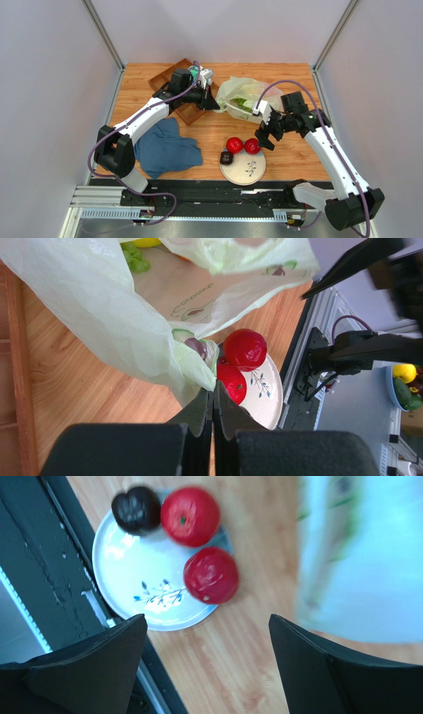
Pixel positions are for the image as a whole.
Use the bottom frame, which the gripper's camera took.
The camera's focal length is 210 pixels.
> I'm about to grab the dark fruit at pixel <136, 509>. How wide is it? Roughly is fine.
about 6 cm
